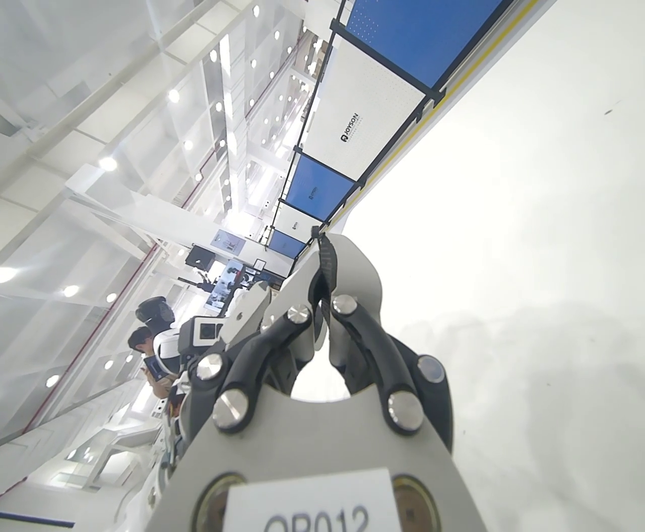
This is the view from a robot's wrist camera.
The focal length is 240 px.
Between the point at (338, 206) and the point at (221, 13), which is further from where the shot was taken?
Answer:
Of the point at (221, 13) and the point at (338, 206), the more remote from the camera is the point at (221, 13).
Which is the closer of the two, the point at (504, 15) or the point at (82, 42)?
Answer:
Of the point at (504, 15) and the point at (82, 42), nearest the camera position is the point at (504, 15).
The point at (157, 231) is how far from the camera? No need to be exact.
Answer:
The camera is separated from the point at (157, 231) by 5.2 m.
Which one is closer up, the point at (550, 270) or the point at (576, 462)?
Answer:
Comparing the point at (550, 270) with the point at (576, 462), the nearer to the camera is the point at (576, 462).
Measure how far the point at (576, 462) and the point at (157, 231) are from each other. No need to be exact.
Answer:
Going straight from the point at (576, 462) to the point at (157, 231) covers 6.6 m.
